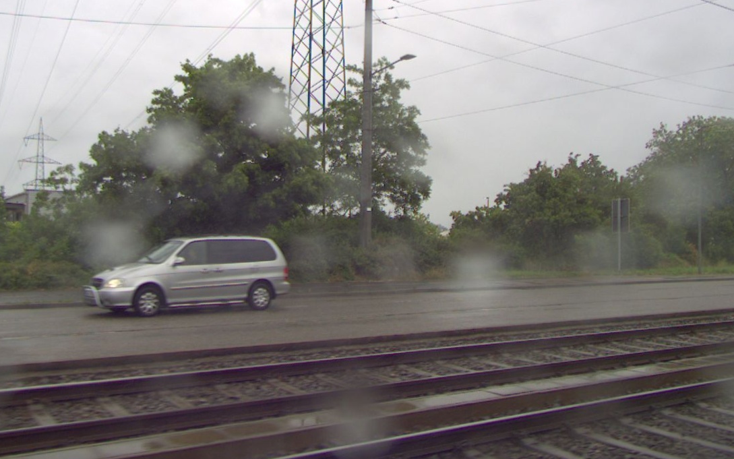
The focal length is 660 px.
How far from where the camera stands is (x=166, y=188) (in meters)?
21.3

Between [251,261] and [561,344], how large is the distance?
7.49 metres

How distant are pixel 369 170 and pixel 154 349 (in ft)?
72.5

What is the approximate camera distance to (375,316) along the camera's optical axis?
43.7 feet

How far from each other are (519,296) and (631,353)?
944cm

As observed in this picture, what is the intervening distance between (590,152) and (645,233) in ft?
39.2

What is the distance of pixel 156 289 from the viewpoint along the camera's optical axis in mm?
13871

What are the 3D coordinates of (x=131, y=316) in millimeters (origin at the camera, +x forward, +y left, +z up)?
(12600, 4655, -1660)

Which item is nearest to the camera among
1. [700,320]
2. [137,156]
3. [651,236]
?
[700,320]

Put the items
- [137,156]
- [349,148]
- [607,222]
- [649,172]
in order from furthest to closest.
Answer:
[649,172] > [607,222] > [349,148] > [137,156]

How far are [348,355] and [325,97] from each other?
23.1m

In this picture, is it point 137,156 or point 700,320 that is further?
point 137,156

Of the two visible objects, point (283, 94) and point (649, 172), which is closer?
point (283, 94)

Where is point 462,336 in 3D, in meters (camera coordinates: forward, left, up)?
(10.88, -1.46, -1.63)

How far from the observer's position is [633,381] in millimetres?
7954

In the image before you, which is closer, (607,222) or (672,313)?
(672,313)

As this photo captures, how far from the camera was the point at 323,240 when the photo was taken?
1053 inches

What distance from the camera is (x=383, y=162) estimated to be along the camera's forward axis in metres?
32.0

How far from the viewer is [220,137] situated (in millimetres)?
24047

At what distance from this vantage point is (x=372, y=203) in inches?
1190

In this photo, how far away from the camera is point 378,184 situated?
30820 mm

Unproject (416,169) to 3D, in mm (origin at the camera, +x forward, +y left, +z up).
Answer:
(29629, -2075, 2507)

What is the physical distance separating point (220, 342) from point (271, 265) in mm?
7441
